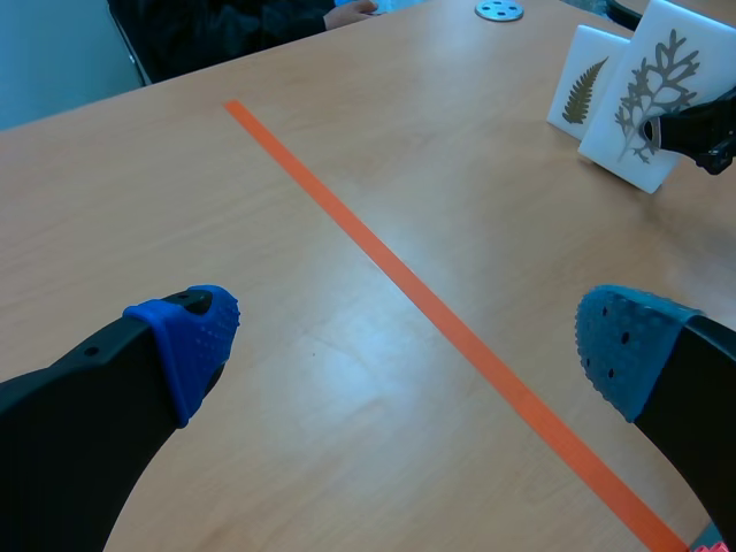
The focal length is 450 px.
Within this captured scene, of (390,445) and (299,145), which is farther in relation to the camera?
(299,145)

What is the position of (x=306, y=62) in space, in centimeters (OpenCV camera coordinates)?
(-8.4, -28.5, 57.7)

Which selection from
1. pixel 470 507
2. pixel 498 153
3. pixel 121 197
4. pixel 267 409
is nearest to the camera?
pixel 470 507

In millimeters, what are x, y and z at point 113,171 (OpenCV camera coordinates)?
(-264, -115, 457)

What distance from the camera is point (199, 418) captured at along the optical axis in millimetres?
310

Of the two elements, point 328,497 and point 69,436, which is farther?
point 328,497

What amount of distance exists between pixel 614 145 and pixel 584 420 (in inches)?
10.92

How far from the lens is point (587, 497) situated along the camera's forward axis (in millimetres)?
280

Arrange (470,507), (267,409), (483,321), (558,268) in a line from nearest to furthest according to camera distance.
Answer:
(470,507) → (267,409) → (483,321) → (558,268)

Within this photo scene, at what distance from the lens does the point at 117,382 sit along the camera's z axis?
75 millimetres

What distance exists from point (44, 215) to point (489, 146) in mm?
445

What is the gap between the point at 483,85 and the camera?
54.8 centimetres

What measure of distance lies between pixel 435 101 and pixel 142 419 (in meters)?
0.520

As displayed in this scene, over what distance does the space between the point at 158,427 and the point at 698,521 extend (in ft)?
1.065

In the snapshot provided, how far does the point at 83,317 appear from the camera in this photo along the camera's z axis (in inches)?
14.05

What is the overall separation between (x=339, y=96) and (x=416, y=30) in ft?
0.621

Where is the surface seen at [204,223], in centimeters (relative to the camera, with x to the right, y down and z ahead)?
(-15.4, -5.6, 41.5)

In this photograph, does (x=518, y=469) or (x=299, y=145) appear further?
(x=299, y=145)

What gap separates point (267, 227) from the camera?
0.413 metres

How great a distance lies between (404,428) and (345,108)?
1.220 ft

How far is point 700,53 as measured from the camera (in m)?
0.349

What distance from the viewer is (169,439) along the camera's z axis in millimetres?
301

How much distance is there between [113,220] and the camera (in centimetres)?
41.8
